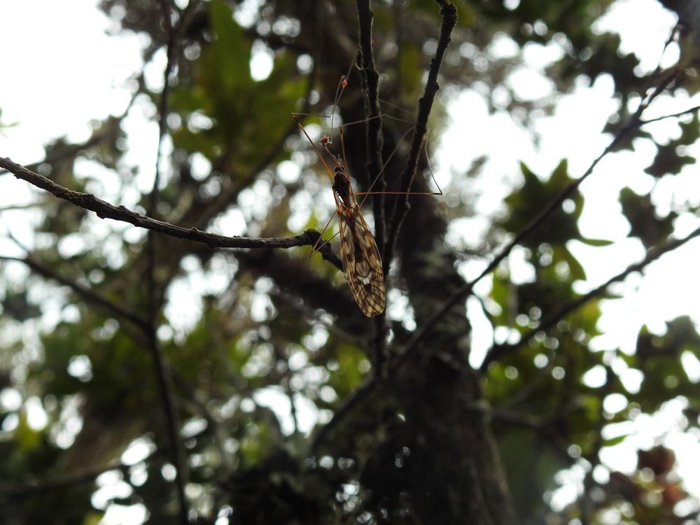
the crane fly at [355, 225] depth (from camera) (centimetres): 10.5
